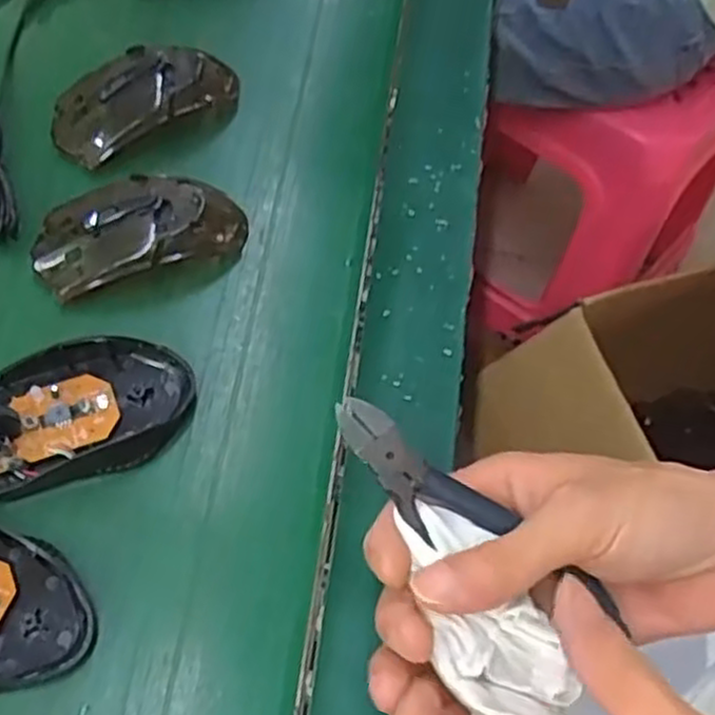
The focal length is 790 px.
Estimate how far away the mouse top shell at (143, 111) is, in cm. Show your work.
Opposite edges: (51, 138), (229, 66)
Physical span ≈ 10.9 cm
Apparent span = √((229 − 51)² + (138 − 66)²) = 192 px
Distance from the camera = focal length × physical span ÷ apparent span = 790 × 10.9 ÷ 192 = 44.8 cm
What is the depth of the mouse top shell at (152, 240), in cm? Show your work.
Opposite edges: (31, 265), (242, 210)
Physical span ≈ 11.3 cm
Apparent span = √((242 − 31)² + (265 − 210)²) = 218 px
Distance from the camera = focal length × physical span ÷ apparent span = 790 × 11.3 ÷ 218 = 40.9 cm
